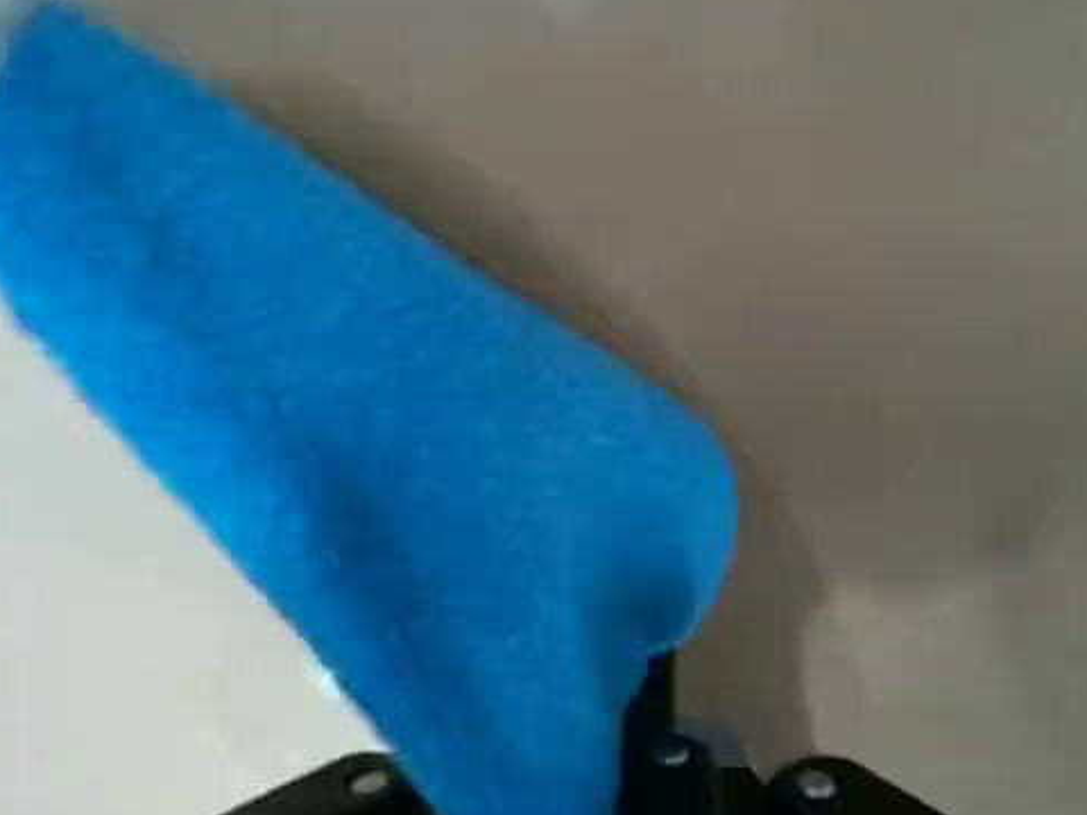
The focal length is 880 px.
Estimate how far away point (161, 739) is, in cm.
19.3
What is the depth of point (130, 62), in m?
0.098
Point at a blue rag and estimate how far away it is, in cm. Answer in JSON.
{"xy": [488, 521], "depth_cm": 9.5}
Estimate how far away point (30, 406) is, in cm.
13.9
